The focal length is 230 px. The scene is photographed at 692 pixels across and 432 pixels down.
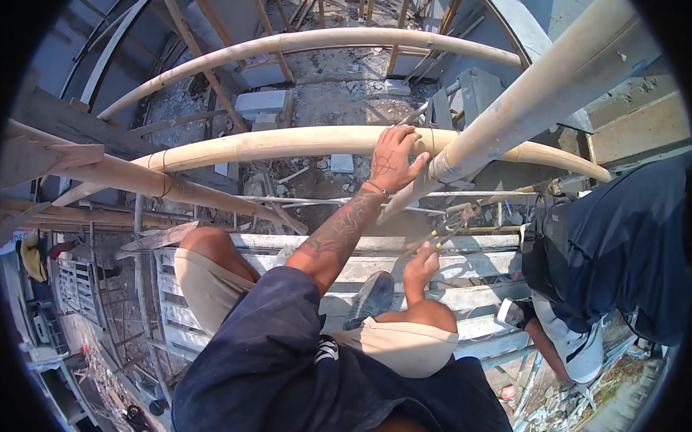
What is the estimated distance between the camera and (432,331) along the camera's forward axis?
0.789 ft

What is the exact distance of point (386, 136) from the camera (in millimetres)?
432

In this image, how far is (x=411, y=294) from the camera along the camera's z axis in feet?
1.520

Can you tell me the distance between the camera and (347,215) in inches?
14.98

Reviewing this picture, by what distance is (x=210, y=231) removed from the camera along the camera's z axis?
291 mm

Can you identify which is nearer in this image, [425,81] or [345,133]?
[345,133]

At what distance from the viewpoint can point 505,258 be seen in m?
0.665

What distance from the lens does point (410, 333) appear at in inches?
9.72

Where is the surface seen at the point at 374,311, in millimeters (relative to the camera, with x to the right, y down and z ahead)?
(77, 265, 597)

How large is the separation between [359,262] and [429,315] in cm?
40.9

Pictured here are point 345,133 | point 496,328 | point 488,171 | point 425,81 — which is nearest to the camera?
point 345,133

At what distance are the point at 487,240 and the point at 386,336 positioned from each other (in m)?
0.573

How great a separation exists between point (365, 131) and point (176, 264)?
42.7 cm

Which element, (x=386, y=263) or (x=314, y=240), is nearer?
(x=314, y=240)

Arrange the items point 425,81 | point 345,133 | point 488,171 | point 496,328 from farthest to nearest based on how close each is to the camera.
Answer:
point 425,81
point 488,171
point 496,328
point 345,133

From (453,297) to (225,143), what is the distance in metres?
0.771

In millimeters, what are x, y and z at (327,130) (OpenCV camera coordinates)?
(-37, -174, 447)

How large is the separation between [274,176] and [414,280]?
252.0cm

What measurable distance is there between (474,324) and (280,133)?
81.5 centimetres

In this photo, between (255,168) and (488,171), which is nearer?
(488,171)

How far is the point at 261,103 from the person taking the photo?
2.138 metres

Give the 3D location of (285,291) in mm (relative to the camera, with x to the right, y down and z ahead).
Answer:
(-72, 89, 257)

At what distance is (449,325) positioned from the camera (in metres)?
0.255
